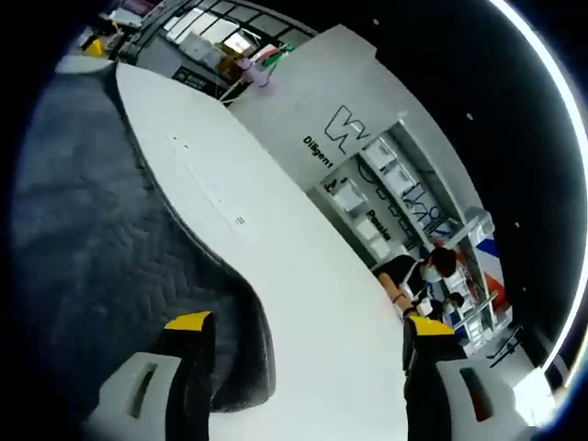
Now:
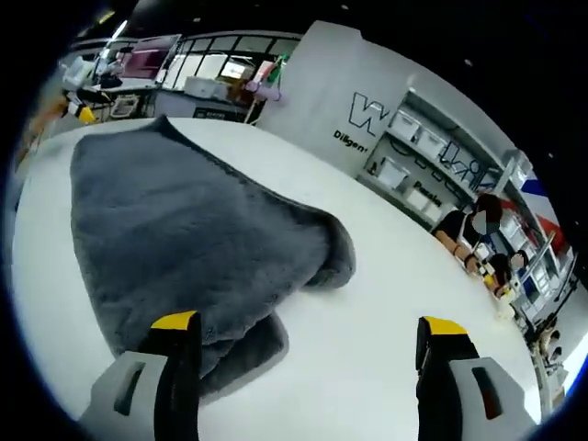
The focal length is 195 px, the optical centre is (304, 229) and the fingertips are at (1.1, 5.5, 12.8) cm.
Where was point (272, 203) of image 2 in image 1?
[173, 239]
